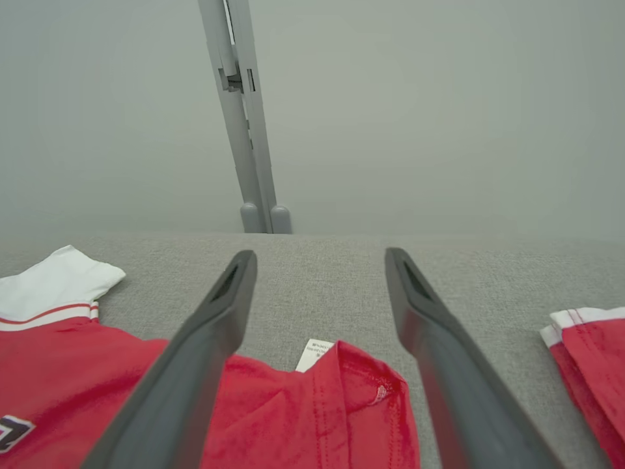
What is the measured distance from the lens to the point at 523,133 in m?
0.541

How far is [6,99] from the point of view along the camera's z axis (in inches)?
24.40

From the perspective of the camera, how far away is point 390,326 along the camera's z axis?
0.854 ft

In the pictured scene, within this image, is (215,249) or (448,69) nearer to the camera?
(215,249)

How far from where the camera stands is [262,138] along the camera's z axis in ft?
1.993

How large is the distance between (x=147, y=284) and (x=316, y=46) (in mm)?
431

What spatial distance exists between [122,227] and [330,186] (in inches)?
20.71

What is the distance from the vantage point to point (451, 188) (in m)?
0.615

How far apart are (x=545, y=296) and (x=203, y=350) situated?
1.034 feet

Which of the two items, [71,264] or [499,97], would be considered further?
[499,97]

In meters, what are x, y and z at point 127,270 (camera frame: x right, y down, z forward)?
(-0.198, 0.038, 0.341)

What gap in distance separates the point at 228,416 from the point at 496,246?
1.037 feet

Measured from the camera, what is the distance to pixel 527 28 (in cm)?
45.6

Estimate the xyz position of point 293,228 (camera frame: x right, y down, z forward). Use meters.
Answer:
(-0.042, -0.012, 0.717)

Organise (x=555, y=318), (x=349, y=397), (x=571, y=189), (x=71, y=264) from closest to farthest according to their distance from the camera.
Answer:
(x=349, y=397)
(x=555, y=318)
(x=71, y=264)
(x=571, y=189)

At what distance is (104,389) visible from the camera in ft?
0.669

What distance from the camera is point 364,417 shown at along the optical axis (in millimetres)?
199

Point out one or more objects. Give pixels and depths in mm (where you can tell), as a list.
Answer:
- white label (314, 355)
- grey upright post (244, 130): 612 mm
